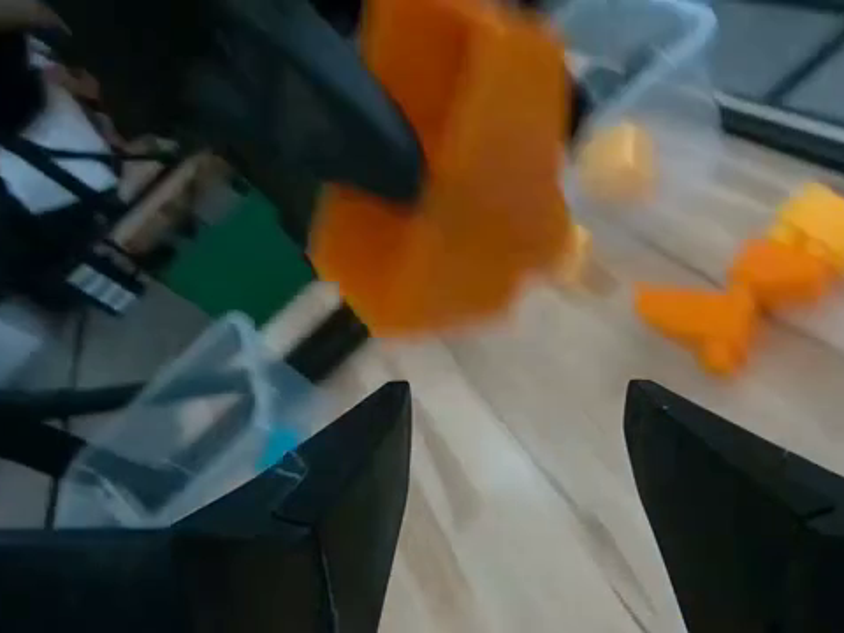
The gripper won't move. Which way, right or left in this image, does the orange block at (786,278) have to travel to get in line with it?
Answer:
left
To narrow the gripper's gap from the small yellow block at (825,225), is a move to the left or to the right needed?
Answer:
right
